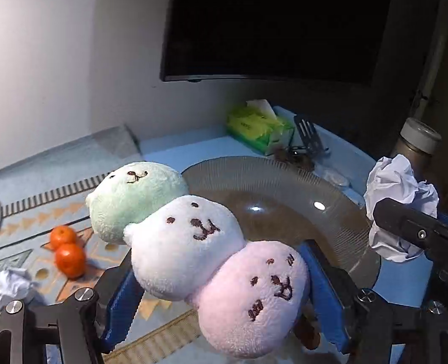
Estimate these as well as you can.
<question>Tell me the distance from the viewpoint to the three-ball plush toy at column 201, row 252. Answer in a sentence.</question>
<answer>Looking through the camera, the three-ball plush toy at column 201, row 252 is about 9.0 centimeters away.</answer>
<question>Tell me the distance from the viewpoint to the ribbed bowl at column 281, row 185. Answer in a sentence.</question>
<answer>Looking through the camera, the ribbed bowl at column 281, row 185 is about 41.1 centimeters away.</answer>
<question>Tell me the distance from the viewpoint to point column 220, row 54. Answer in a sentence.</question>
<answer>Looking through the camera, point column 220, row 54 is about 40.5 centimeters away.</answer>
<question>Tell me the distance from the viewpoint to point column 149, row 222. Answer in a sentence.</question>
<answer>Looking through the camera, point column 149, row 222 is about 9.8 centimeters away.</answer>
